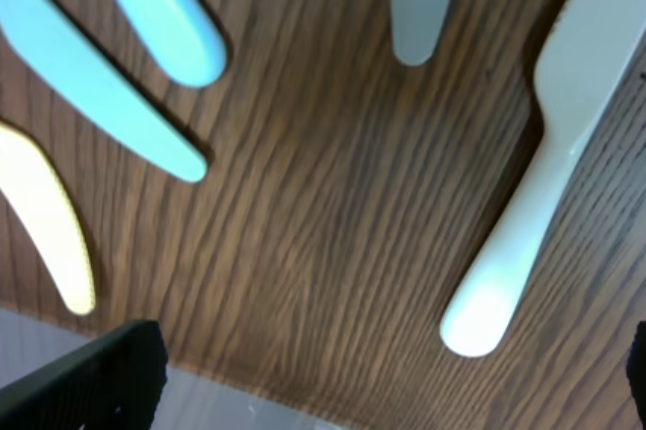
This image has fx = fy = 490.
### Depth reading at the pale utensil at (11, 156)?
6.7 inches

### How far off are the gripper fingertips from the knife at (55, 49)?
5.4 inches

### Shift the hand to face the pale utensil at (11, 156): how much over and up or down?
left 5.2 inches, up 0.2 inches

